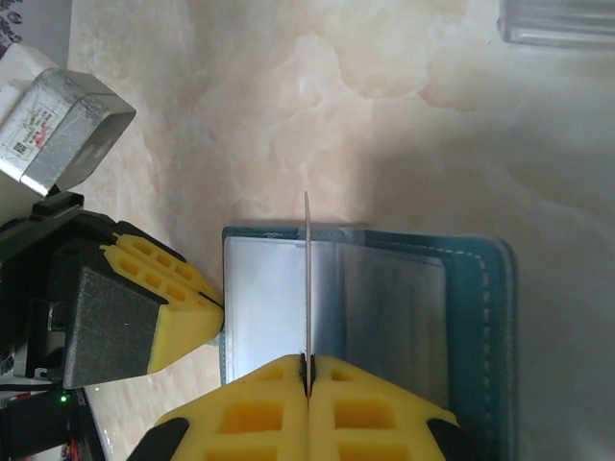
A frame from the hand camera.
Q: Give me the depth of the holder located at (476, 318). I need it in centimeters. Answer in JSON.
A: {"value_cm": 10.3}
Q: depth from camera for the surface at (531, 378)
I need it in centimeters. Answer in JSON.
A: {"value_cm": 9.3}
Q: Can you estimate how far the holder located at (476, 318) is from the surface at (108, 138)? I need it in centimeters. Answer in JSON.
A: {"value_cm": 15.0}
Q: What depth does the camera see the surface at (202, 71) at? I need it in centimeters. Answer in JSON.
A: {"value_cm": 21.0}
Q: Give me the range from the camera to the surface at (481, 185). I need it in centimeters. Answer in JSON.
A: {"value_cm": 10.1}
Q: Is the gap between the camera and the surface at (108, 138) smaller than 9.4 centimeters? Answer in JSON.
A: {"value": false}
